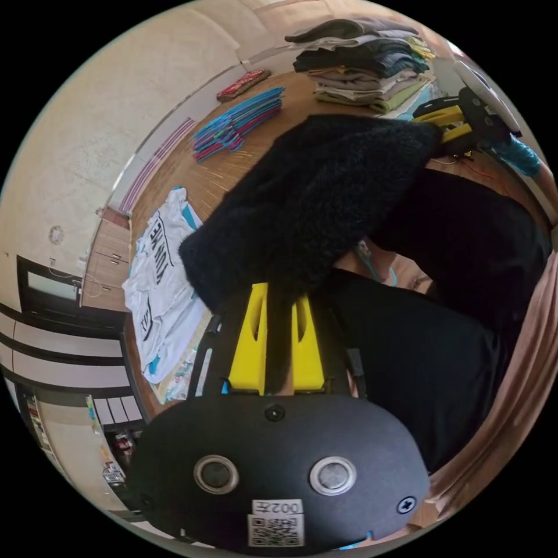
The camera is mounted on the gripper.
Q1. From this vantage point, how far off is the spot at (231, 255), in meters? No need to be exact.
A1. ~0.26 meters

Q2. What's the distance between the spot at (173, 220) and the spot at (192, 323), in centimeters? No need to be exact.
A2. ~40 centimeters

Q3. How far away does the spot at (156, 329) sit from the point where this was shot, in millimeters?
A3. ~419 millimeters

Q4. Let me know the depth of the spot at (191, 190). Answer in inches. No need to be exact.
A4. ~21 inches

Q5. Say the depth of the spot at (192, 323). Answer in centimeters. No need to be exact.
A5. ~35 centimeters

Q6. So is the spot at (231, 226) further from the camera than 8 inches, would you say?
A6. Yep

